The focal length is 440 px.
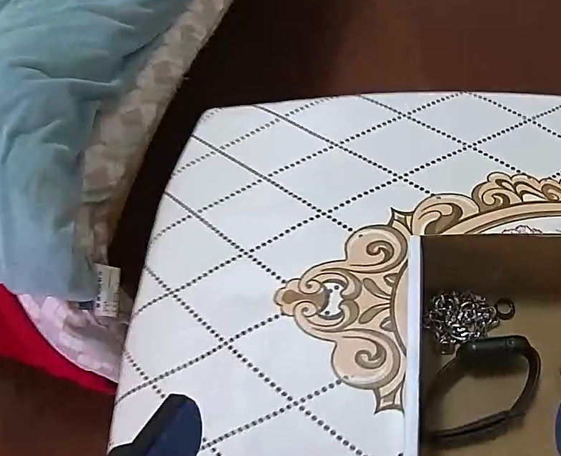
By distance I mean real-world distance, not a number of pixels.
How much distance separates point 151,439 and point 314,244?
223mm

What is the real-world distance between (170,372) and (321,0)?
137.6 centimetres

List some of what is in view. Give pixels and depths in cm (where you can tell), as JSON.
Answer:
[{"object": "blue quilt", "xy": [15, 70]}, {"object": "dark ring", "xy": [504, 309]}, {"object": "white patterned table", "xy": [300, 228], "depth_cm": 31.4}, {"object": "black wristband", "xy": [479, 389], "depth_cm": 21.9}]

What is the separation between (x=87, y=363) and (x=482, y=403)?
1.347 feet

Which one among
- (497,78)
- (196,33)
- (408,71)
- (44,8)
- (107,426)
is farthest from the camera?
(408,71)

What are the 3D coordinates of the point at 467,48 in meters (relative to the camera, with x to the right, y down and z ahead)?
(0.477, -0.499, 1.041)

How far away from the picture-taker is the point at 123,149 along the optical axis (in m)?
0.478

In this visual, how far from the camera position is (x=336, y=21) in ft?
4.069

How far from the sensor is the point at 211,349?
283mm

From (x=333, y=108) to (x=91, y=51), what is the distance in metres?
0.261

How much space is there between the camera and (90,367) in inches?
18.01

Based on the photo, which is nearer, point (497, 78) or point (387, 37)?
point (497, 78)

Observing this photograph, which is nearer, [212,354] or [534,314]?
[534,314]

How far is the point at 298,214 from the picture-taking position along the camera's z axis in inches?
12.64

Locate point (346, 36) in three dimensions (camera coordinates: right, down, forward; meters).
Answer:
(0.169, -0.559, 1.180)

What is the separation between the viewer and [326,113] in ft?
1.220

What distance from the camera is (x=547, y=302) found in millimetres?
231

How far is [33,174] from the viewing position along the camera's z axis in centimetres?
32.6
